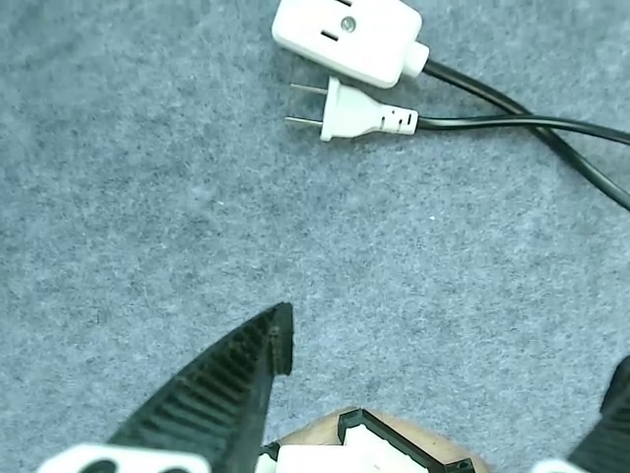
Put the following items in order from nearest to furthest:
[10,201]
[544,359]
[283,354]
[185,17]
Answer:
[283,354] → [185,17] → [10,201] → [544,359]

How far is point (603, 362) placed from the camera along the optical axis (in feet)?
0.73

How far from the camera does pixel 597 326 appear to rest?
216mm

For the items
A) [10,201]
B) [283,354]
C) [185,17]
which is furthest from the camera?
[10,201]

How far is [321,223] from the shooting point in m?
0.20

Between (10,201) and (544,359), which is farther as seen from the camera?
(544,359)

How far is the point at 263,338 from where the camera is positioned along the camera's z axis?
112 mm

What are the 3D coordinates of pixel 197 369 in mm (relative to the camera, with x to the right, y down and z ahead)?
(-28, 29, 98)

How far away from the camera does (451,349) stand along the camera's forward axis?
219 millimetres

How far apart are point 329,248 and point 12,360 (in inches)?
6.72

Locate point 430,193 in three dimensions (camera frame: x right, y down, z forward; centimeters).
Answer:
(4.6, -2.0, 19.5)

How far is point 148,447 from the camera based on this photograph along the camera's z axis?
0.08m

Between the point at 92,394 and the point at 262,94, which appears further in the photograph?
the point at 92,394

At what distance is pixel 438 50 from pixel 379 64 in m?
0.03

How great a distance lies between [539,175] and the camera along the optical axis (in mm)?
193

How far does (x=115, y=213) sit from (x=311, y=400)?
13.2cm

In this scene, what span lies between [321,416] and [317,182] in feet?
0.41

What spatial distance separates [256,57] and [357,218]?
7.9cm

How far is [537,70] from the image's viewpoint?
179 mm

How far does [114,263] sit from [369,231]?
119mm

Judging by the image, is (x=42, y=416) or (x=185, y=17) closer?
(x=185, y=17)

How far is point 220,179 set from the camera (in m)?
0.19

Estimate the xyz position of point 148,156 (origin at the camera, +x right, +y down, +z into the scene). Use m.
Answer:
(-0.076, -0.035, 0.190)
